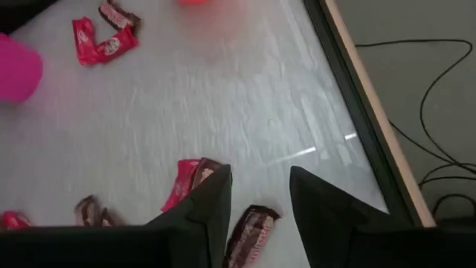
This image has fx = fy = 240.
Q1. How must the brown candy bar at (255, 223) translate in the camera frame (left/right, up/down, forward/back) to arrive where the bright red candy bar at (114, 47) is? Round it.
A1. left by 23 centimeters, up by 24 centimeters, forward by 14 centimeters

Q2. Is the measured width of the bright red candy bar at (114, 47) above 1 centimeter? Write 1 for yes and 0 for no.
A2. 1

